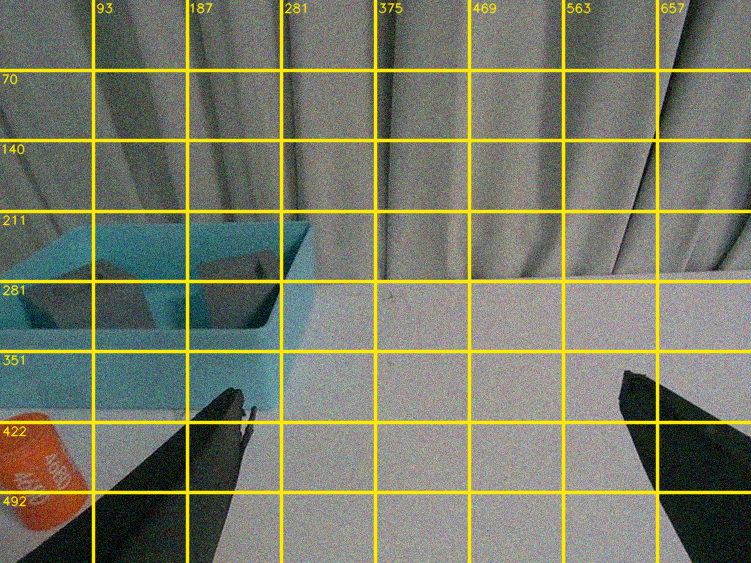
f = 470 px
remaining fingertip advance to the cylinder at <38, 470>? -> about 14 cm
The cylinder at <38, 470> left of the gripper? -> yes
